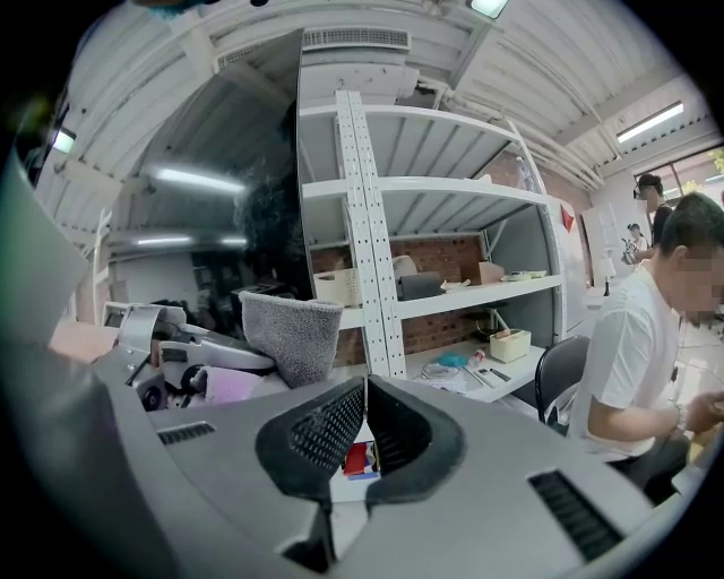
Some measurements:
farther item, the point at 373,310 vs the point at 500,281 - the point at 500,281
less depth (the point at 395,397 vs the point at 430,350) - the point at 395,397
the point at 505,347 z-depth - 74.5 cm
depth reading for the point at 326,212 - 66.7 cm
est. distance the point at 505,347 to the point at 326,212 - 111.1 cm
camera depth of the point at 319,136 - 67.6 cm
distance the point at 395,397 to the point at 500,281 - 105.0 cm
Distance (the point at 319,136, the point at 373,310) - 90.2 cm
